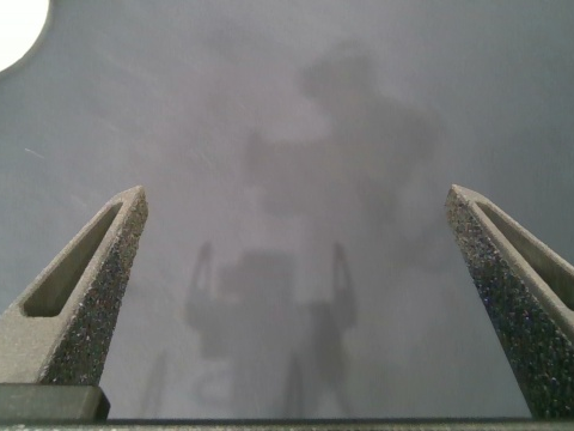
the spot at pixel (191, 186) observed depth (cm):
31
the spot at pixel (220, 286) z-depth (cm):
31
camera proximity the disc at (4, 24) vs the spot at pixel (545, 322):
spot at pixel (545, 322)
the spot at pixel (123, 320) distance from lens (cm):
29
the spot at pixel (123, 320) to the disc at (4, 24) straight line (cm):
26
distance camera to the spot at pixel (496, 80) (cm):
33
